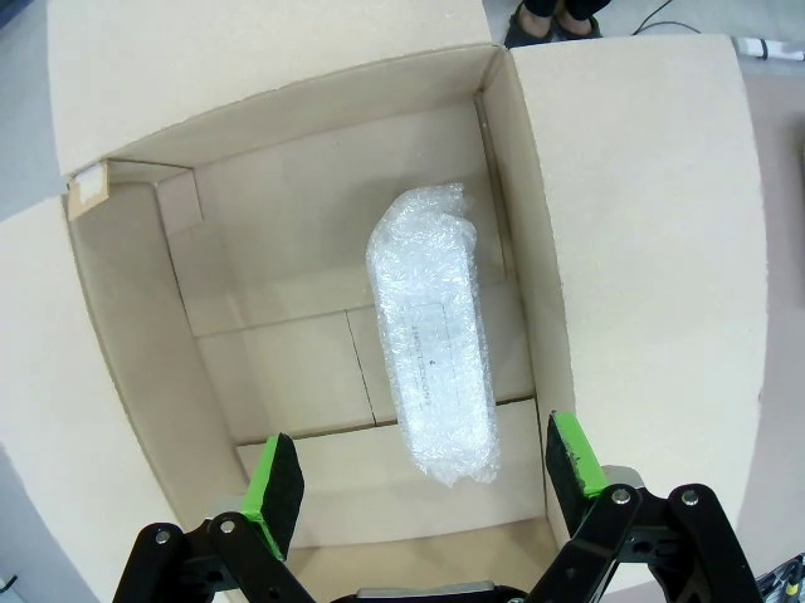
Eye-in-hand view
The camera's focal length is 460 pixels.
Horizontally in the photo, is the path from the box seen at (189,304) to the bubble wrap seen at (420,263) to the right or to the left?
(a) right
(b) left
a
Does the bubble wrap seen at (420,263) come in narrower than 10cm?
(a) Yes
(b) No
a
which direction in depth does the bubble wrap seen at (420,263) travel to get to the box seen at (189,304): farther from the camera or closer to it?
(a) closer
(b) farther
b
